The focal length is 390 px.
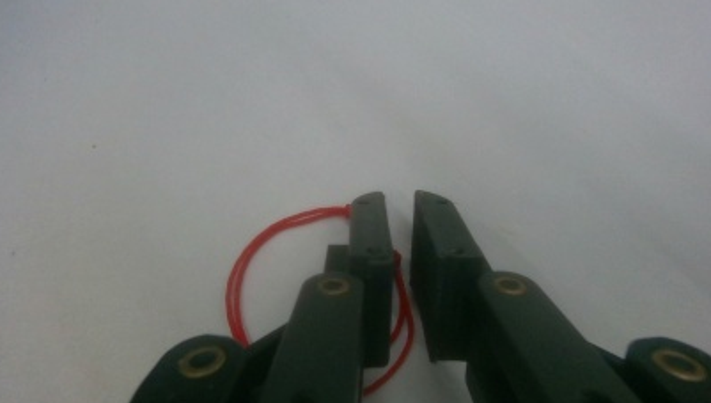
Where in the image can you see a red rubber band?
(240, 274)

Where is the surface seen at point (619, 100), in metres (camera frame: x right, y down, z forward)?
(0.093, -0.036, 0.133)

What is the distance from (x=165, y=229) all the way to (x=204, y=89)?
0.056 metres

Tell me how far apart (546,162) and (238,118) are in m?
0.108

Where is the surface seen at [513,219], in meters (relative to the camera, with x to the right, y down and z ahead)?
(0.049, 0.005, 0.118)

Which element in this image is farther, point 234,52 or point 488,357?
point 234,52

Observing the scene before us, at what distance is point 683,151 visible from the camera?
12.4cm

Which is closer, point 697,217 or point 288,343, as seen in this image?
point 288,343

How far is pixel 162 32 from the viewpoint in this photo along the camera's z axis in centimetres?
16.0

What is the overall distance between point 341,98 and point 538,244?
82mm

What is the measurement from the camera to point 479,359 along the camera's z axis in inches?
2.66

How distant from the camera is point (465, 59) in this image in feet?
0.474

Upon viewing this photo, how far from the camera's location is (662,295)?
106mm

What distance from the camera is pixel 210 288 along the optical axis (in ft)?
0.379

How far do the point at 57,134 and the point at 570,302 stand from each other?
0.594 ft

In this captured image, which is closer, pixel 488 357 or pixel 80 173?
pixel 488 357

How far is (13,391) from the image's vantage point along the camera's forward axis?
107 mm

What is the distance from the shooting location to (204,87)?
0.147 metres
